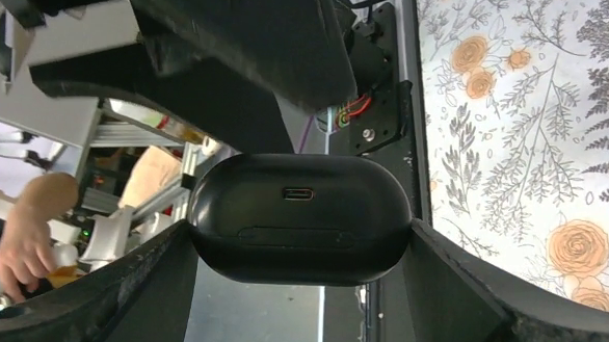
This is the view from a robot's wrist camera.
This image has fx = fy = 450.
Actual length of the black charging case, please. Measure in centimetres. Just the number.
6.5

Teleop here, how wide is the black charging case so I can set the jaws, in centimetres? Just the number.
3.7

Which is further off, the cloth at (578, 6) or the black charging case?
cloth

